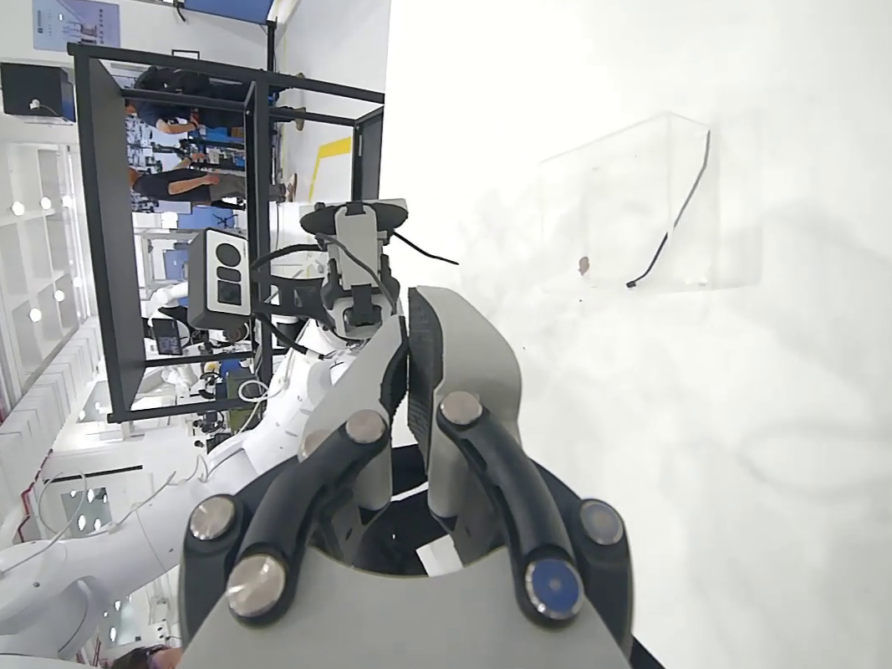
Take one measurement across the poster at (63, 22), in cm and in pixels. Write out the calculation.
Actual size ≈ 64.2 cm
Edges: (33, 22), (119, 22)
Apparent size = 119 - 33 = 86 px
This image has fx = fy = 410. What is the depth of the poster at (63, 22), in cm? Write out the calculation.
Depth = focal length · actual size / apparent size = 410 · 64.2 / 86 = 306.1 cm
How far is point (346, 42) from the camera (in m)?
2.388
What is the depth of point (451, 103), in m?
0.459
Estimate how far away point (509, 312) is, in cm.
38.6
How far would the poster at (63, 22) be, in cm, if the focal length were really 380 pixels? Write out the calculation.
Depth = focal length · actual size / apparent size = 380 · 64.2 / 86 = 283.7 cm
